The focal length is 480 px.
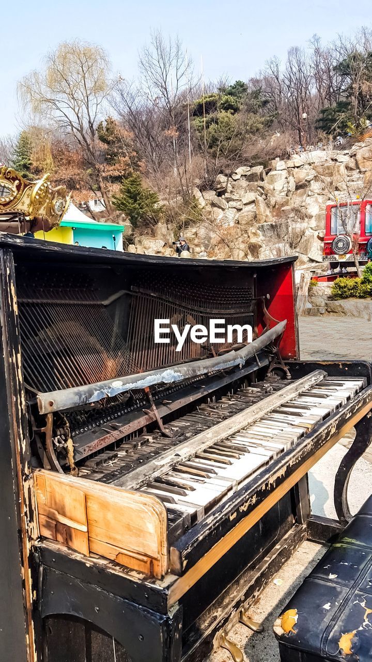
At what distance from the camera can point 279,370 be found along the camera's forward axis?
3.42 meters

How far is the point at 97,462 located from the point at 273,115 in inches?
1728

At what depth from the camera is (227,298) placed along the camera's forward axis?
10.5ft

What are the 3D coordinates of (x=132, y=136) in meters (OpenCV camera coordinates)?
(-3.65, -13.10, 32.28)

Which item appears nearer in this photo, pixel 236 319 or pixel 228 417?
pixel 228 417

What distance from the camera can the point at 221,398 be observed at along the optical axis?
2916mm

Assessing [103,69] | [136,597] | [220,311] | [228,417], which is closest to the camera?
[136,597]

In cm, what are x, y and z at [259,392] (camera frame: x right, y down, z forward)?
(46, 39, 302)

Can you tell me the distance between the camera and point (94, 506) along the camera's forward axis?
128 centimetres

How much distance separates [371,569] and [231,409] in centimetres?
104

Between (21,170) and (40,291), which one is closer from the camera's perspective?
(40,291)

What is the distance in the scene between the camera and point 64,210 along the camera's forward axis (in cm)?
839

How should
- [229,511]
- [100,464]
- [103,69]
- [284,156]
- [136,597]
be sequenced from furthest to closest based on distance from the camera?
[284,156] → [103,69] → [100,464] → [229,511] → [136,597]

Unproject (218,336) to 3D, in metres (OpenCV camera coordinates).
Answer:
(0.21, 0.03, 3.07)

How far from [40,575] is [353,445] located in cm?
232

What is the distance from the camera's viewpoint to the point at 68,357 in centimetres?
196

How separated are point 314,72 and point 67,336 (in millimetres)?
52297

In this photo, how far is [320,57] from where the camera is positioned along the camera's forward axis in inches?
1829

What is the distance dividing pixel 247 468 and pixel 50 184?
719 centimetres

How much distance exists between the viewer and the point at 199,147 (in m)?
34.5

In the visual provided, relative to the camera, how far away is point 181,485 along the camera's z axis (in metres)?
1.61

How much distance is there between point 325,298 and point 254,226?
14526mm

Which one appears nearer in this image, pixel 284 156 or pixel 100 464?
pixel 100 464
